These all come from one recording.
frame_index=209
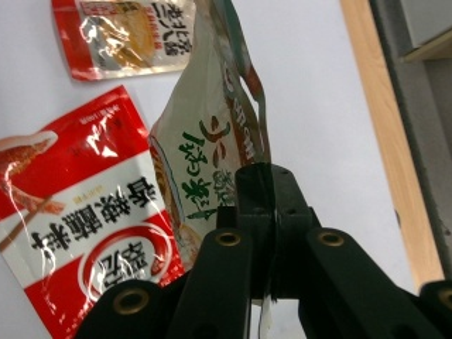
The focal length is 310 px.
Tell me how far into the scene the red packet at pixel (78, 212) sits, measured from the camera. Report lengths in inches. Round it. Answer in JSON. {"value_in": 11}
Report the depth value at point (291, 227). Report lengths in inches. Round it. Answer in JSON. {"value_in": 3}
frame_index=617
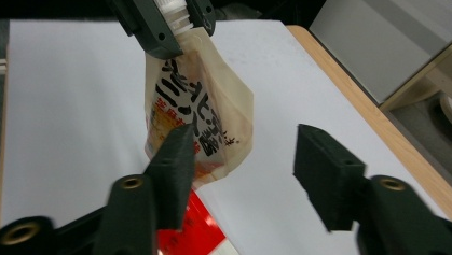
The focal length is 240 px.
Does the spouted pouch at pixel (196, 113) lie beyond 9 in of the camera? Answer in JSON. {"value": false}
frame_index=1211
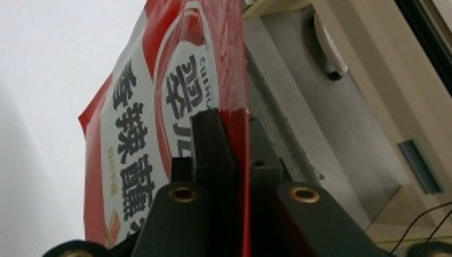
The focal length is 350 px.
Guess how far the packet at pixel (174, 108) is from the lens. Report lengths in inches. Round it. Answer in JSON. {"value_in": 6}
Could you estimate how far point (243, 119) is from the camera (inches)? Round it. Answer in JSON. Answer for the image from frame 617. {"value_in": 4}
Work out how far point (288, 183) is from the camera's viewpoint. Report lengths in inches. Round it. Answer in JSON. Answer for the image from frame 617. {"value_in": 12}
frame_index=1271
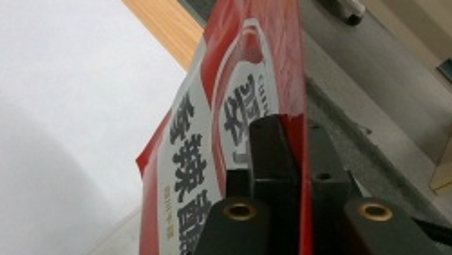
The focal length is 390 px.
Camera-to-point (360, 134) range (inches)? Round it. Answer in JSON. {"value_in": 57}
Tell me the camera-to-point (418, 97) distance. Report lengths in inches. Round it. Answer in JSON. {"value_in": 68}
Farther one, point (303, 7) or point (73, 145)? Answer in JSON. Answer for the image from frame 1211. {"value": "point (303, 7)"}
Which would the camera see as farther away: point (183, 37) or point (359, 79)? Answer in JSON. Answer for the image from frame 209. {"value": "point (359, 79)"}
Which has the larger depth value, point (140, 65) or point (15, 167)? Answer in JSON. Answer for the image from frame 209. {"value": "point (140, 65)"}
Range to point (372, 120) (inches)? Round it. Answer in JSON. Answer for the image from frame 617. {"value_in": 17}
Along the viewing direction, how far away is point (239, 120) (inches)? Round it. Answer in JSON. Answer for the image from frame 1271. {"value_in": 6}
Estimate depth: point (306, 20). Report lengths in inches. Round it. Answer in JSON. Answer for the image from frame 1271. {"value_in": 66}
